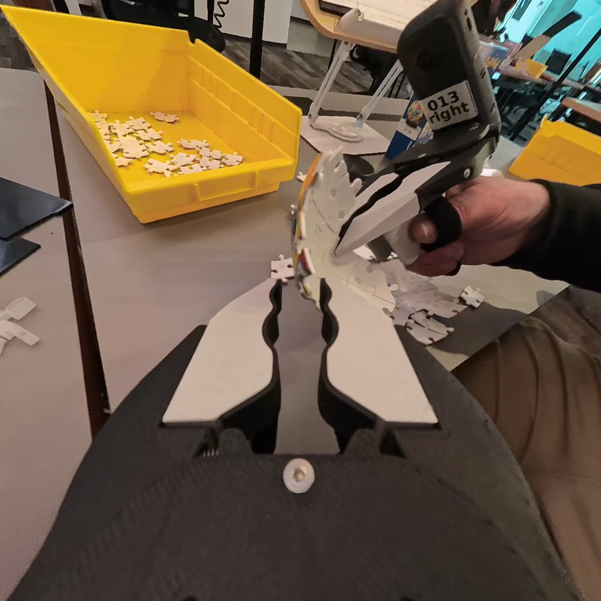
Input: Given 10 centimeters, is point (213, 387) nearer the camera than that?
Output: Yes.
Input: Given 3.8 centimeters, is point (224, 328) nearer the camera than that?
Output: No.
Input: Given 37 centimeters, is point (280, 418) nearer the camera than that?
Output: Yes.
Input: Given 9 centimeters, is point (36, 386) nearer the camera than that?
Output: No.
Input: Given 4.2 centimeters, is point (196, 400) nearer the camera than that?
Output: No.
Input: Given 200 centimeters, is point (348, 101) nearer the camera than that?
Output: Yes.
